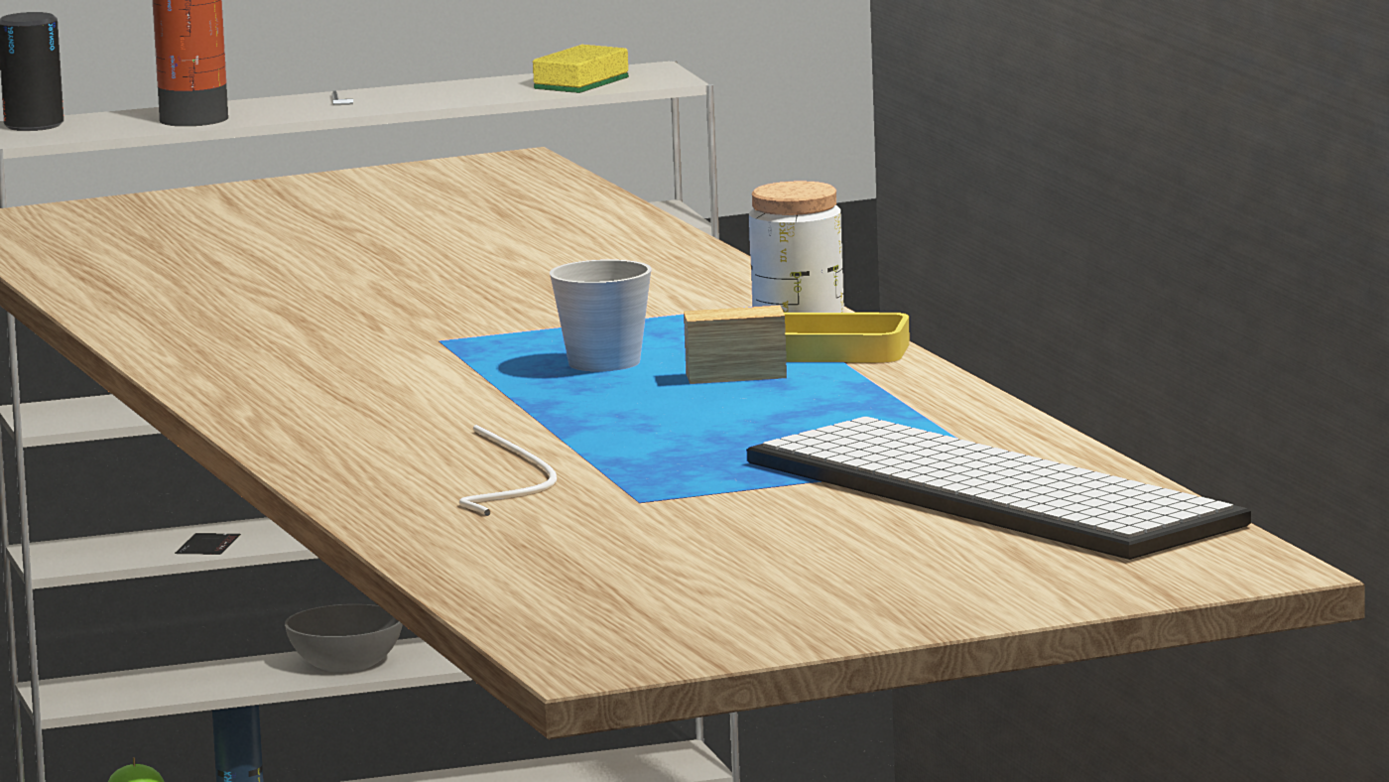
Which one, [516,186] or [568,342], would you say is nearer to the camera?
[568,342]

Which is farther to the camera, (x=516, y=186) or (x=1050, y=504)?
(x=516, y=186)

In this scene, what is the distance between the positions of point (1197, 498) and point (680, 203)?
240.0 cm

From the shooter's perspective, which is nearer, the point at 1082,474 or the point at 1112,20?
the point at 1082,474

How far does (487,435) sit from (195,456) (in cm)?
25.8

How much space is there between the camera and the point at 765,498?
4879 millimetres

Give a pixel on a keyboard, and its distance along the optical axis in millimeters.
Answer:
(1000, 487), 4816 millimeters

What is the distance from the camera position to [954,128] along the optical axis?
6.166m

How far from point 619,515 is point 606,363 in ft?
1.537

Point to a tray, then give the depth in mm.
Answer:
[845,336], 5295 mm

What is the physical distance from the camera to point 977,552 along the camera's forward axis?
4704 mm

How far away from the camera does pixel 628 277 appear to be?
5.344 metres

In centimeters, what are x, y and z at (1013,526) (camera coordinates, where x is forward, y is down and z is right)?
(475.4, 10.3, 24.3)

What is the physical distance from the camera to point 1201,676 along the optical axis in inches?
226.92

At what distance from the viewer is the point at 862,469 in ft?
16.047

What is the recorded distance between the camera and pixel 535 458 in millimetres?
5006

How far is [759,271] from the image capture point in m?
5.398

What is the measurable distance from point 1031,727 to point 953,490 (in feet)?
4.543

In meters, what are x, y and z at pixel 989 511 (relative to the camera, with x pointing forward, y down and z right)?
(4.771, 0.092, 0.226)
